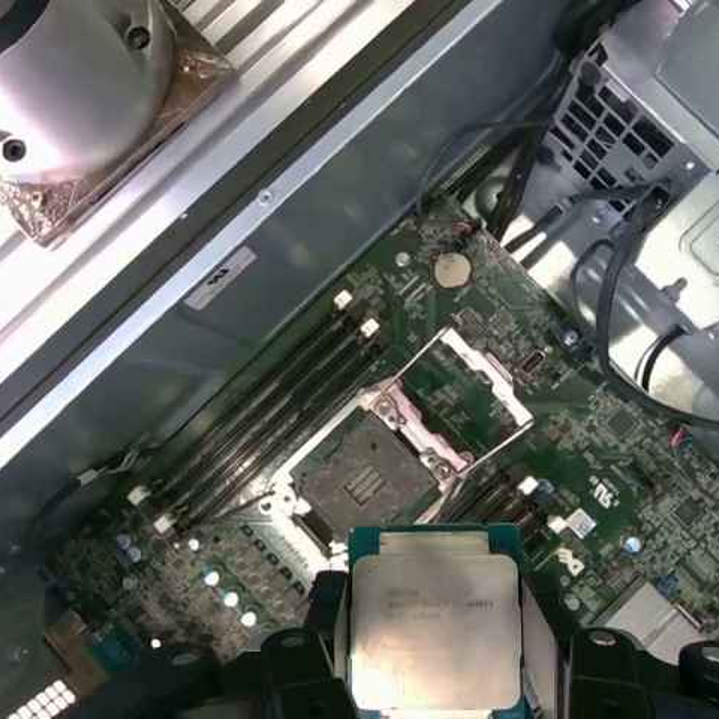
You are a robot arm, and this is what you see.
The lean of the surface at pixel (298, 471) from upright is 83°.
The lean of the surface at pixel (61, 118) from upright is 11°.
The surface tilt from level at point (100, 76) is 80°.
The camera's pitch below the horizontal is 82°.
